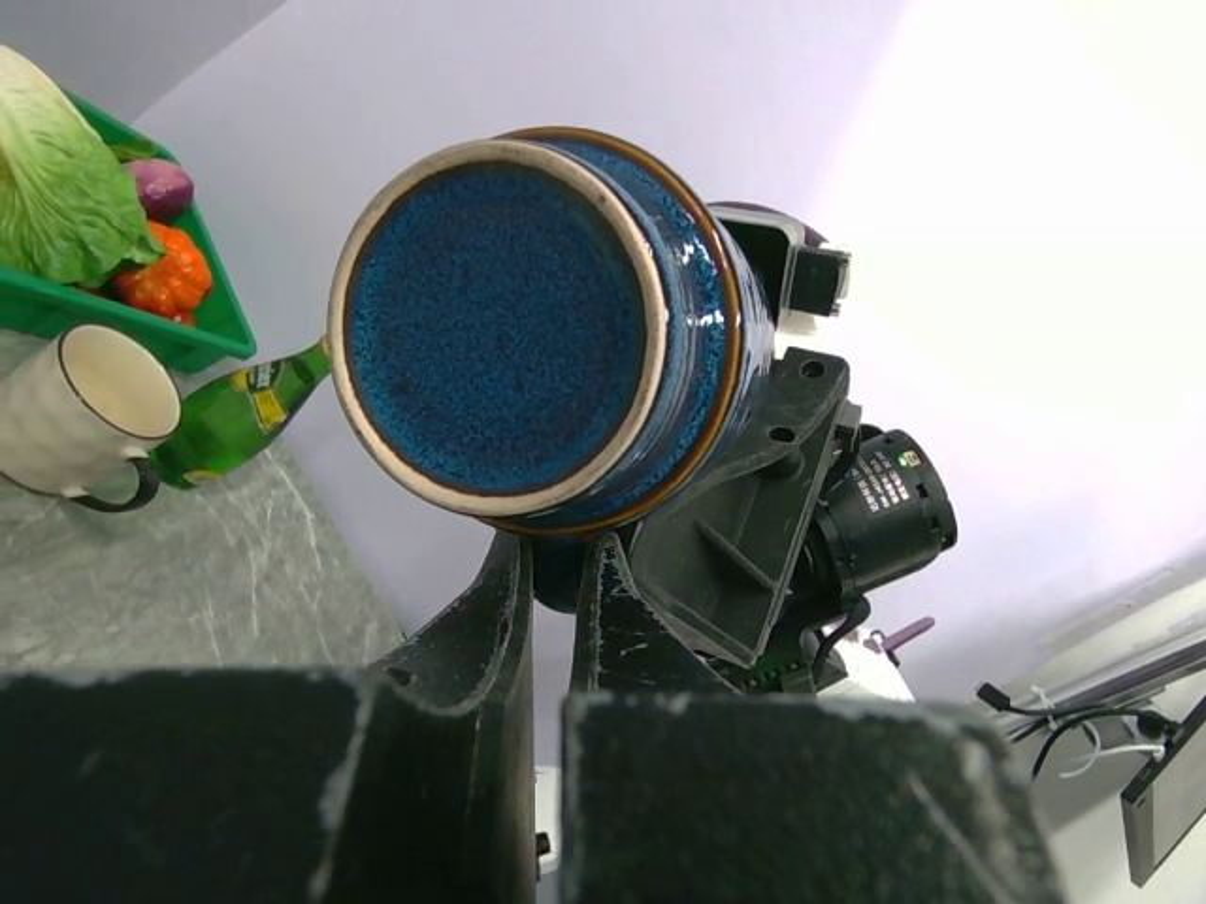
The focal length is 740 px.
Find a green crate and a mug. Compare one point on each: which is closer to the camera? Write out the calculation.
Green crate: at (34, 306), depth ≈ 51.0 cm
Mug: at (89, 403), depth ≈ 44.5 cm
Depths: 44.5 < 51.0
Closer to the camera: mug
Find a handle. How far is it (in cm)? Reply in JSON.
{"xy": [147, 479], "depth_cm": 47.6}
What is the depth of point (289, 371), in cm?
56.9
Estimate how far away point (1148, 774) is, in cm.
58.1
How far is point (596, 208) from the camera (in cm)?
9.8
